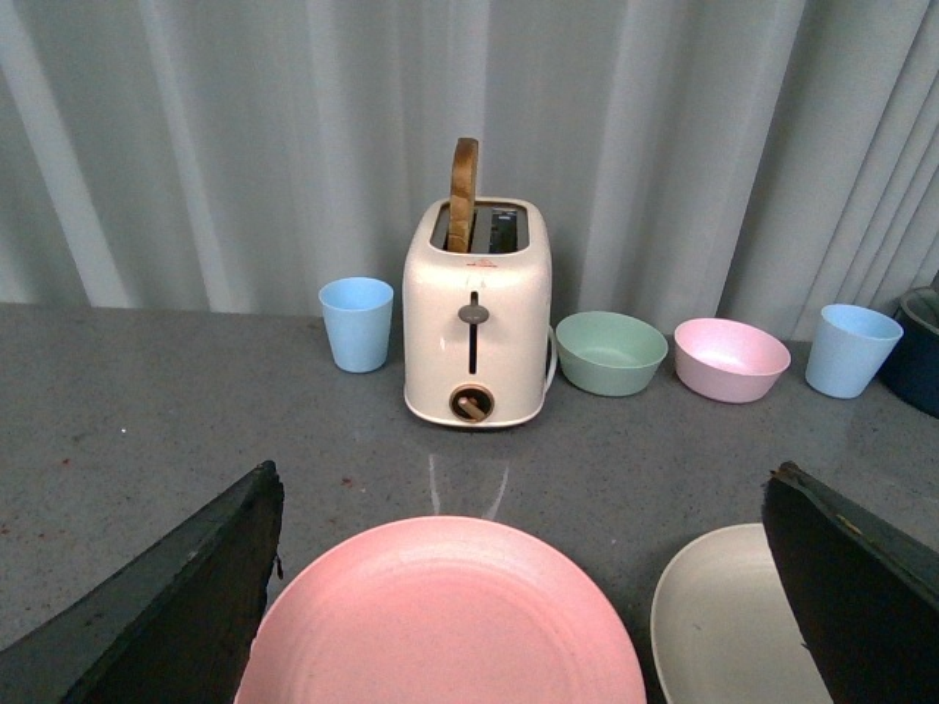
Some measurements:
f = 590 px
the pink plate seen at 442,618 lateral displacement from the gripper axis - Left 0.026 metres.
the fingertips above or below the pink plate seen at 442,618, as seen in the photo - Above.
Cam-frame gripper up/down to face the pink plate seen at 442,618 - Down.
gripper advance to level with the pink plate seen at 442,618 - 0.176 metres.
